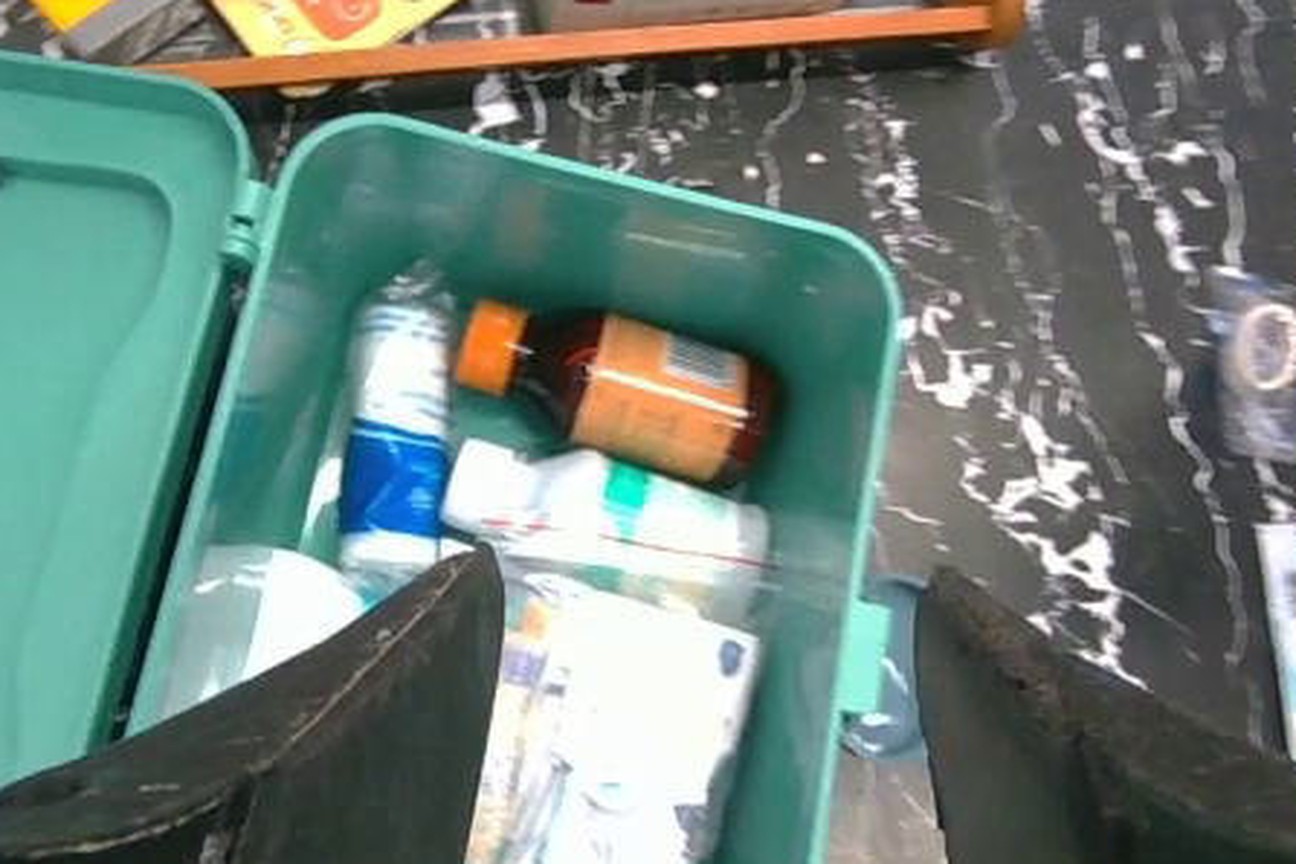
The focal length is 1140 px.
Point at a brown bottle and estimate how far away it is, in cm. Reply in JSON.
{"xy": [656, 398], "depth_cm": 35.6}
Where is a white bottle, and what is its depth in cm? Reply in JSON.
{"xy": [656, 537], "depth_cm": 34.8}
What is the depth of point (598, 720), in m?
0.31
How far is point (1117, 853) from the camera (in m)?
0.08
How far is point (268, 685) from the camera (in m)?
0.10
